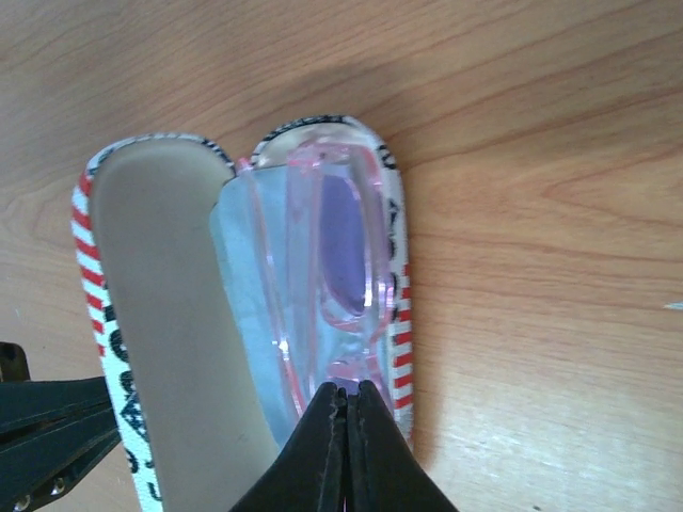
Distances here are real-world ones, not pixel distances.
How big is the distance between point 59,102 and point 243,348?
209 millimetres

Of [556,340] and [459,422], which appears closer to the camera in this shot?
[556,340]

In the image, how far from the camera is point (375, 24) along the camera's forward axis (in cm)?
13.4

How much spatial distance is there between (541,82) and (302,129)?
0.235 feet

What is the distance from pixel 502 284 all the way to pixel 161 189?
112 mm

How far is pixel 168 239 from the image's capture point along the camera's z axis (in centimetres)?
13.5

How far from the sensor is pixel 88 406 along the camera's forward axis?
0.484ft

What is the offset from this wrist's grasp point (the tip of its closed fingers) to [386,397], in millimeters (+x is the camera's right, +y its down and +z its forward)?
(15, 18, 51)

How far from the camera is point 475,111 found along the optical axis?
0.124 meters

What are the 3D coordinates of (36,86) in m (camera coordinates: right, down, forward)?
(-0.195, -0.107, 0.265)

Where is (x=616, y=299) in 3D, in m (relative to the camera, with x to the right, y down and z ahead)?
(0.077, 0.013, 0.116)

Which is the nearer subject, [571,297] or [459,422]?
[571,297]

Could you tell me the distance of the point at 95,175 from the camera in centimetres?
10.9

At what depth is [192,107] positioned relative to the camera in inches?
7.52

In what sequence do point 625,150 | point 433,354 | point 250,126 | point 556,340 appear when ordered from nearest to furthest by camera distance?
point 625,150
point 556,340
point 433,354
point 250,126

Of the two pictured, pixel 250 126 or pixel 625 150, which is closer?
pixel 625 150

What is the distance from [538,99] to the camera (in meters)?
0.114

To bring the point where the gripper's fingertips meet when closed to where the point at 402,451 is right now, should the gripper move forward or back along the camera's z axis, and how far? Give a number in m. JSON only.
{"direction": "back", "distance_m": 0.033}

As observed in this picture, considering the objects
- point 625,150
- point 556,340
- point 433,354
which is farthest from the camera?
point 433,354

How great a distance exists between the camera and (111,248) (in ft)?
0.376

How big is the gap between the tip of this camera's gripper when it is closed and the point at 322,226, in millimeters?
58

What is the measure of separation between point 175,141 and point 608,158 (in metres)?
0.125

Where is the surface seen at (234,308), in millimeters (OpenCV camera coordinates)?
(-41, 21, 160)

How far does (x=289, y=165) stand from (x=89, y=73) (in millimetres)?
171

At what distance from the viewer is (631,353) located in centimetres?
11.8

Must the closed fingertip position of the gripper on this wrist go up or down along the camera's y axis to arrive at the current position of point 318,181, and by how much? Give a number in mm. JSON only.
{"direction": "up", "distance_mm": 55}

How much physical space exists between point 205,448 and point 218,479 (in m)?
0.015
